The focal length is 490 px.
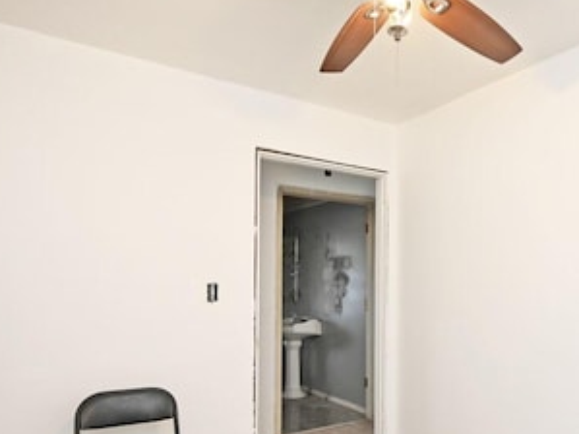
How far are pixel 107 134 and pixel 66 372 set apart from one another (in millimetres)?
1193

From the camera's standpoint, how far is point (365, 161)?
3524 millimetres

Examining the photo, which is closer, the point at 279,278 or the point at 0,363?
the point at 0,363

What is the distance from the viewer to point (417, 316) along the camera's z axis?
10.7 ft

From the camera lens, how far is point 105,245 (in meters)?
2.75

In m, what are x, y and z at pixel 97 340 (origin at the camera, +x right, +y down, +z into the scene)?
(-0.91, 0.64, 2.68)

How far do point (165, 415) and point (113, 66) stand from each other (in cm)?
178

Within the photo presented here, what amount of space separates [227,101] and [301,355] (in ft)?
11.3

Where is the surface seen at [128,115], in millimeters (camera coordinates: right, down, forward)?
(-767, -492, 2897)

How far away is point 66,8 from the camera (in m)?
2.51

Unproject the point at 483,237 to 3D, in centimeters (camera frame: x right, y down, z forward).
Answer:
(117, 12, 277)

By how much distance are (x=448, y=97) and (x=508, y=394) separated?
1858 millimetres

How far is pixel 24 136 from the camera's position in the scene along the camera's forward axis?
8.82 ft

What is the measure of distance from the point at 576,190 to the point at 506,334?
2.88 ft

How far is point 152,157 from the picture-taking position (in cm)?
291

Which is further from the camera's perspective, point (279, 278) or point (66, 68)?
point (279, 278)

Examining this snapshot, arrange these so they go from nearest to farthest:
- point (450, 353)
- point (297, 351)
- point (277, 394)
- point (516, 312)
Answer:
1. point (516, 312)
2. point (450, 353)
3. point (277, 394)
4. point (297, 351)

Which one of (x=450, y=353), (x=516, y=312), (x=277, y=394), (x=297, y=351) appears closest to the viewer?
(x=516, y=312)

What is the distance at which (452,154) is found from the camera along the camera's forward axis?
122 inches

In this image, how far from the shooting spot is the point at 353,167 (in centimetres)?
349

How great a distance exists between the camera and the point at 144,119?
2.93 m

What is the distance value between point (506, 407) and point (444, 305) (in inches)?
30.7

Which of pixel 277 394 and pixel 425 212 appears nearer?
pixel 425 212
